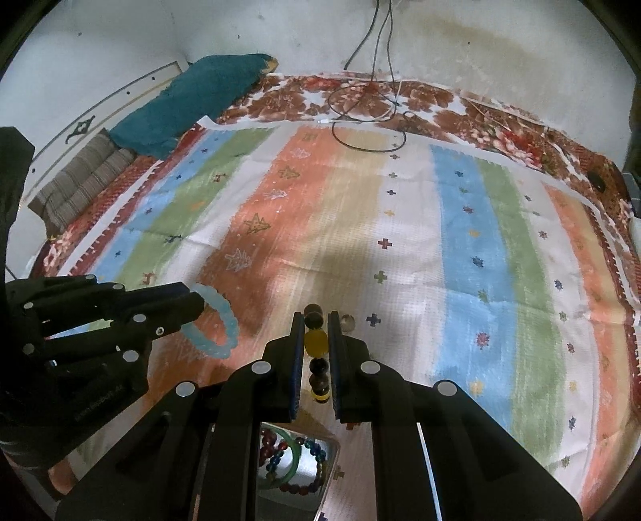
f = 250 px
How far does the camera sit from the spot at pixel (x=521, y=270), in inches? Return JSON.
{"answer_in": 11.0}
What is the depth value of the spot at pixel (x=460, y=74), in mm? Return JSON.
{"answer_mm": 541}
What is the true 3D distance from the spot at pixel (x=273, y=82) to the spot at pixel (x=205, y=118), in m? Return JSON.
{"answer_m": 0.315}
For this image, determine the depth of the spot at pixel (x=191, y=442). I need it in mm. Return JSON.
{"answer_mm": 48}
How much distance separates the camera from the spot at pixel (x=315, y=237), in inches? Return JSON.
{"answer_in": 13.3}
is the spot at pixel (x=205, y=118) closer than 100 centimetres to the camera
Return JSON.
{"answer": true}
